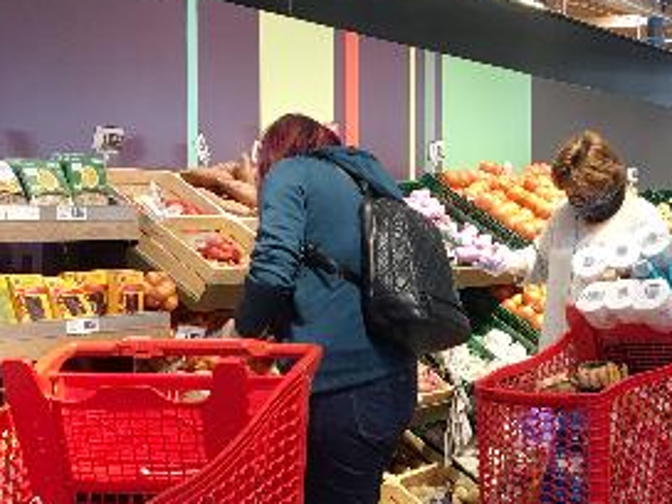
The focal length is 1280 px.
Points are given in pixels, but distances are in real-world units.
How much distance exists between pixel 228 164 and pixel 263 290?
216 cm

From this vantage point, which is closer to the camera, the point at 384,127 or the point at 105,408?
the point at 105,408

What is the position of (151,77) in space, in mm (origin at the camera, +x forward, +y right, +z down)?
(5265, -734, -701)

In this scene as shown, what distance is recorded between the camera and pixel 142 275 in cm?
400

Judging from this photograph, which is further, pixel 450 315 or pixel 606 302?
pixel 606 302

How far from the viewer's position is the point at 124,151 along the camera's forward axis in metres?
5.17

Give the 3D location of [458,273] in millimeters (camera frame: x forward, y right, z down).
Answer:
(5500, 526, 90)

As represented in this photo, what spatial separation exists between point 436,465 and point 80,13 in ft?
7.34

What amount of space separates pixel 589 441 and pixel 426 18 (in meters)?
4.10

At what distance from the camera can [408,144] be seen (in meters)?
6.82

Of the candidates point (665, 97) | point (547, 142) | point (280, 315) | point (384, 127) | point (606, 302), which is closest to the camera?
point (280, 315)

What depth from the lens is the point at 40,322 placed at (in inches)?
138

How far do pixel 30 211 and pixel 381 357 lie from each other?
1.05 m

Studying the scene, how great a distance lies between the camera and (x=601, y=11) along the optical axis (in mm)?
13765

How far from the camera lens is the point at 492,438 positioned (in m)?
4.08

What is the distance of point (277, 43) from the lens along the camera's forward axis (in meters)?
5.85

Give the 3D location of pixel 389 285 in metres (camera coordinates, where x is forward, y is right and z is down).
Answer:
(3.33, 0.14, 0.09)

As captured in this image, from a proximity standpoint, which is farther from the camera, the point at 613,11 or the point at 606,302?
the point at 613,11

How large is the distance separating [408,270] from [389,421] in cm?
41

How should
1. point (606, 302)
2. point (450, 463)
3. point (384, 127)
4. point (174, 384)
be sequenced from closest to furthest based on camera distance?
1. point (174, 384)
2. point (606, 302)
3. point (450, 463)
4. point (384, 127)

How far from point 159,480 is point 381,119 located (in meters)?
4.14

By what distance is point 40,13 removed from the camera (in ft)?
15.7

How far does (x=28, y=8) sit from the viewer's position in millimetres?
4733
